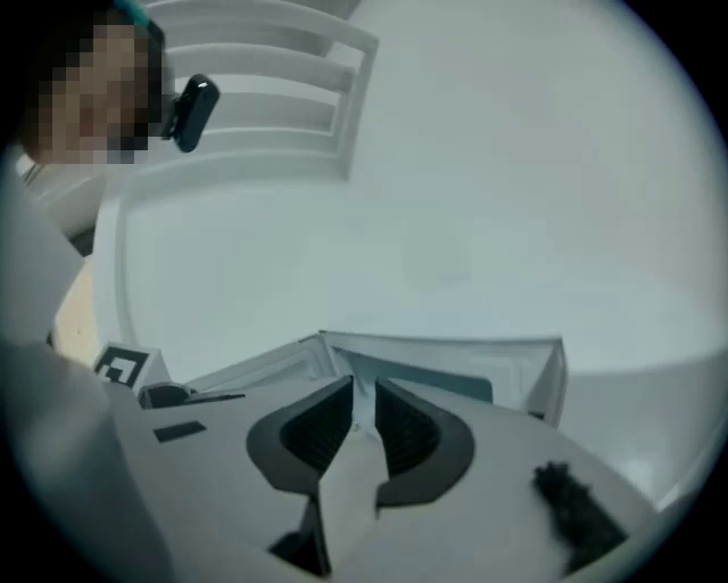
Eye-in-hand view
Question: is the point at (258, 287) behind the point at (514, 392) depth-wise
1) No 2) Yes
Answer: 2)

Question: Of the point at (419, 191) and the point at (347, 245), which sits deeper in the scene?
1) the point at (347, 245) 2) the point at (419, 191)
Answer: 1)

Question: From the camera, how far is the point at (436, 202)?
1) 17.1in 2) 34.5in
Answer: 1)

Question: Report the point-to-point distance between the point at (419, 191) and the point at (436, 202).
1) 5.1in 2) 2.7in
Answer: 2)

